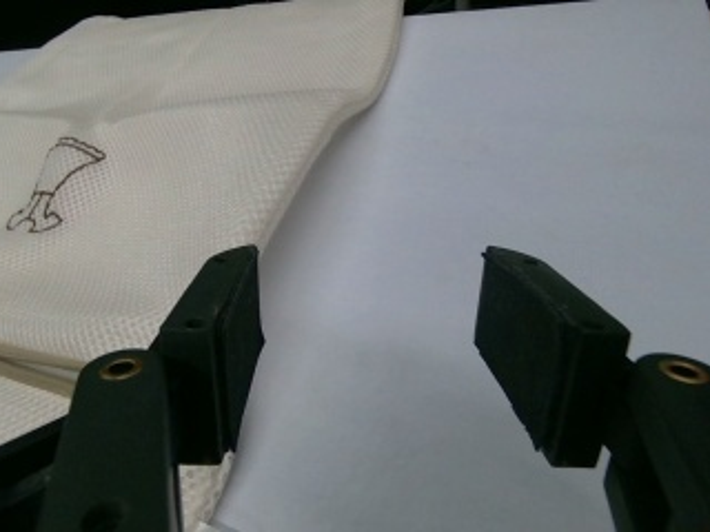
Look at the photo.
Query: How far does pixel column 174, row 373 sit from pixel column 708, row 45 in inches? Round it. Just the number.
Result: 14
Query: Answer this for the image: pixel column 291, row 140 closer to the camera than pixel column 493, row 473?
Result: no
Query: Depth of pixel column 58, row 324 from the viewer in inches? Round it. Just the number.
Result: 9
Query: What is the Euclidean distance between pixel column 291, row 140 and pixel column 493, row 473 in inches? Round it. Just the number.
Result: 7
